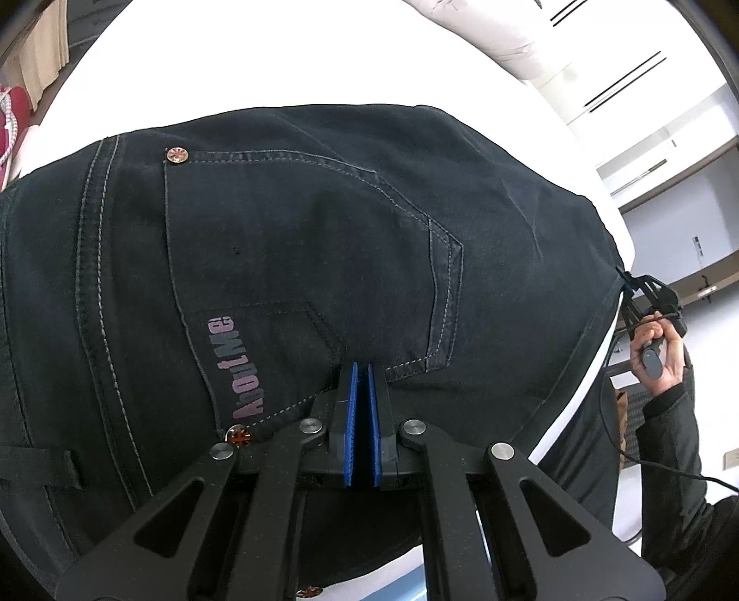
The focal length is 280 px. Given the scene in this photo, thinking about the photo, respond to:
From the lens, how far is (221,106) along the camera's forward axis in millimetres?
152

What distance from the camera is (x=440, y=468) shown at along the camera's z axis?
0.059m

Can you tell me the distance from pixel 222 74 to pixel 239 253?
0.191 m

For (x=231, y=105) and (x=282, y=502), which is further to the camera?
(x=231, y=105)

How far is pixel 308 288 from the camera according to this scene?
121mm

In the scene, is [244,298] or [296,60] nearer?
[244,298]

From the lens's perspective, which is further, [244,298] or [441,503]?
[244,298]

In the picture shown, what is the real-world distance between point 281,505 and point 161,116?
22.8 centimetres

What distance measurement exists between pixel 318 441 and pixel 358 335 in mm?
60

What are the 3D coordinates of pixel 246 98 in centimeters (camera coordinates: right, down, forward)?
(-9.0, -15.1, 16.3)

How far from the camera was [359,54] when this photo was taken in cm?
26.3

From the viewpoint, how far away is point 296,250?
0.120 m

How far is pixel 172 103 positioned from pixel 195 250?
0.487 ft

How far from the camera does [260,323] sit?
0.357ft

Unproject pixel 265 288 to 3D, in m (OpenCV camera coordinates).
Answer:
(-0.041, -0.004, 0.113)

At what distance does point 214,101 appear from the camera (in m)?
0.150

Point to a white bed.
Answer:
(231, 60)

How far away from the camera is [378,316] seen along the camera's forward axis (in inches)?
5.17
